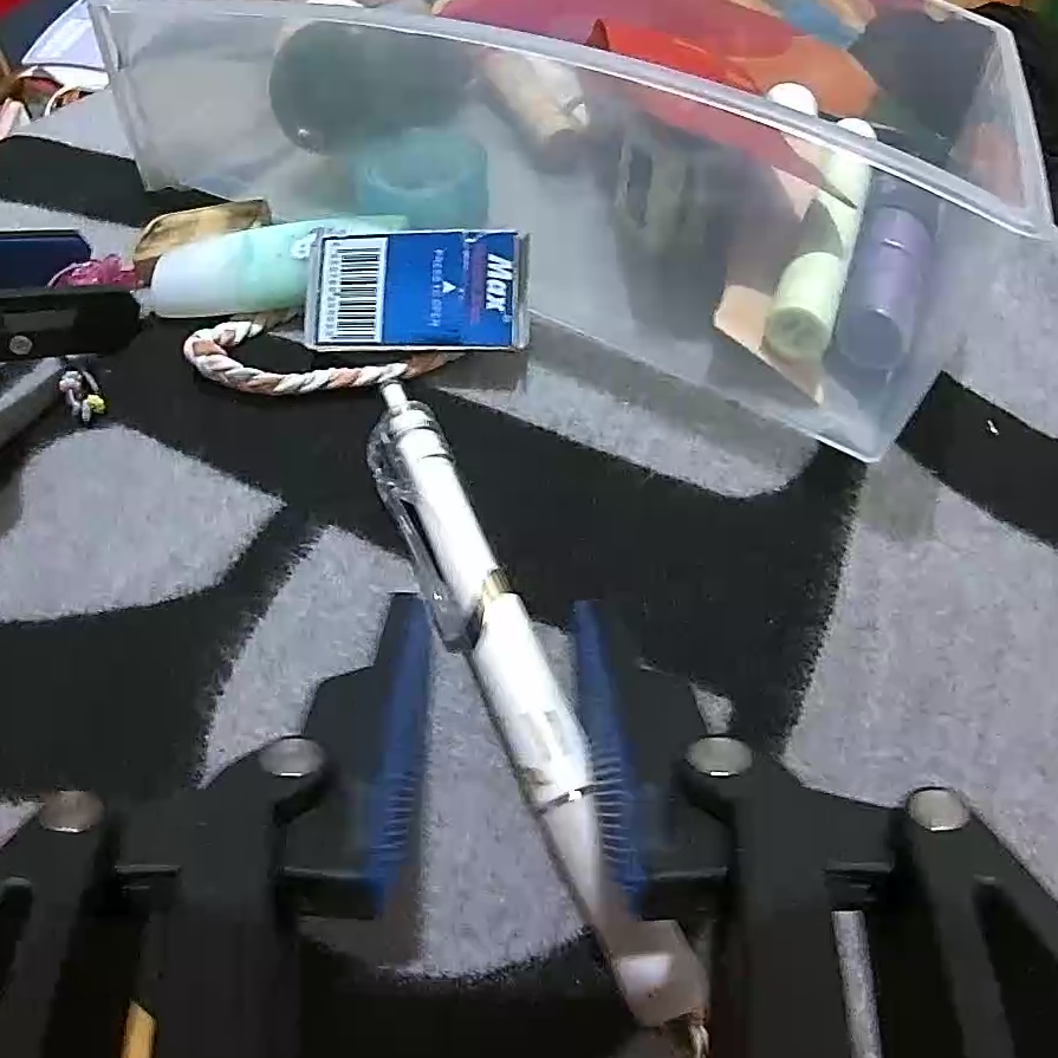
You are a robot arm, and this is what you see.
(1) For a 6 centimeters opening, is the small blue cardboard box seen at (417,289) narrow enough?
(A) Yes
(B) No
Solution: (A) Yes
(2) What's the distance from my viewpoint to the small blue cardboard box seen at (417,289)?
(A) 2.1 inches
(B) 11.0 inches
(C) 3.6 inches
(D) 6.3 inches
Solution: (D) 6.3 inches
